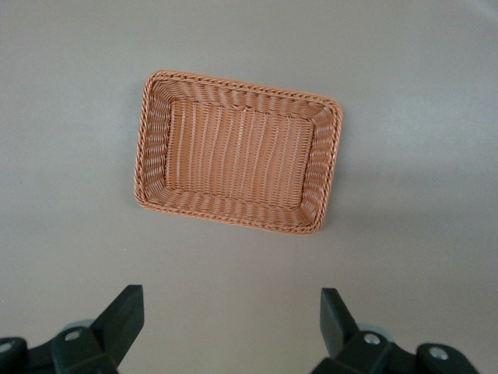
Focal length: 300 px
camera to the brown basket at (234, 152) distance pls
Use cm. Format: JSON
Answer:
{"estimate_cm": 58.7}
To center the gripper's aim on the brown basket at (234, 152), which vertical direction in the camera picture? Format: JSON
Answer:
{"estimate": "up"}
